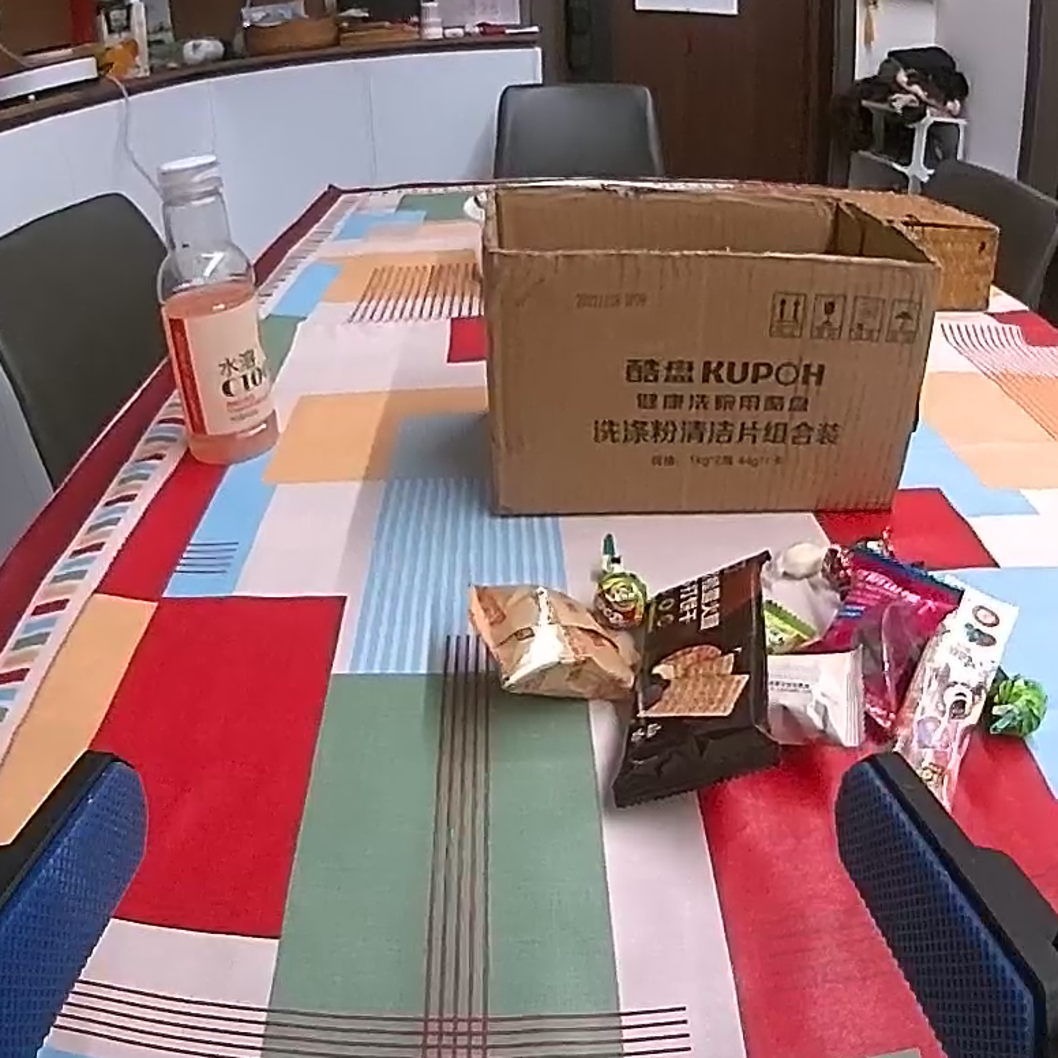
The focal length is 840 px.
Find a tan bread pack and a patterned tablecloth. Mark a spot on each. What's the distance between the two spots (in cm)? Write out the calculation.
Tan bread pack: pixel (548, 638), depth ~ 32.0 cm
Patterned tablecloth: pixel (476, 955), depth ~ 24.6 cm
Gap in the image plane ~ 9.9 cm
Depth gap = 32.0 - 24.6 = 7.4 cm
Total distance = sqrt(gap in the image plane**2 + depth gap**2) = sqrt(9.9**2 + 7.4**2) = 12.4 cm
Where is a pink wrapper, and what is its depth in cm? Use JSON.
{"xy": [888, 622], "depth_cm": 32.4}
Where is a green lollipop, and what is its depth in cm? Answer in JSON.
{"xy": [1016, 700], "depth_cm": 29.2}
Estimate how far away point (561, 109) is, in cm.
178.9
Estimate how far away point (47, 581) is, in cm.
42.3
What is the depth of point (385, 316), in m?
0.746
